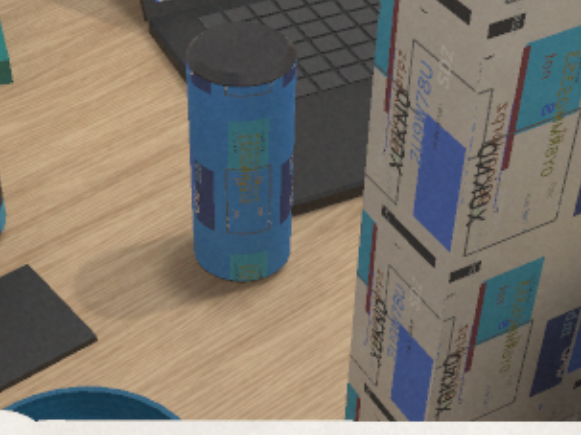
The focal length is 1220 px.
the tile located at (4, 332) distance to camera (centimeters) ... 62.1
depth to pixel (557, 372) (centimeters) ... 52.5
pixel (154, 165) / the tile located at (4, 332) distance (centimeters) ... 15.9
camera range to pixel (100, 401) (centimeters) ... 54.3
